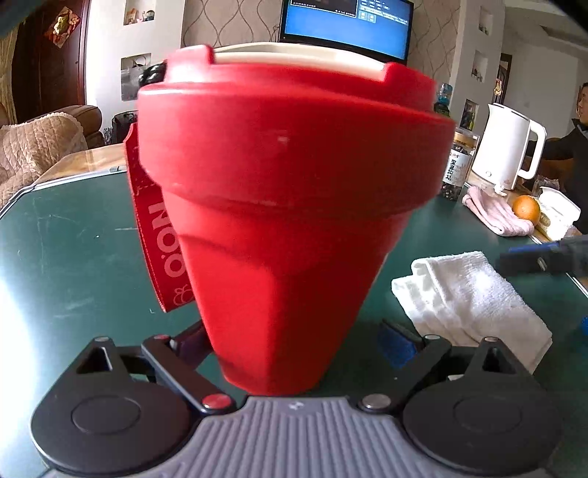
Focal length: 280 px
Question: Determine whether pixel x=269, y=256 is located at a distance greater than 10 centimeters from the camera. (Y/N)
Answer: N

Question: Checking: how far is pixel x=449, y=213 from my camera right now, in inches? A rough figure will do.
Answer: 13 inches

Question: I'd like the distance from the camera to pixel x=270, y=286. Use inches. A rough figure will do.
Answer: 3 inches

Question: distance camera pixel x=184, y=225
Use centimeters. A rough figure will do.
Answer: 6 centimeters

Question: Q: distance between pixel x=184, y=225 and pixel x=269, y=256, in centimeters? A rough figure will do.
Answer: 2 centimeters

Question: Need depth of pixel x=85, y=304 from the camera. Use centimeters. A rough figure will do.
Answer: 15 centimeters

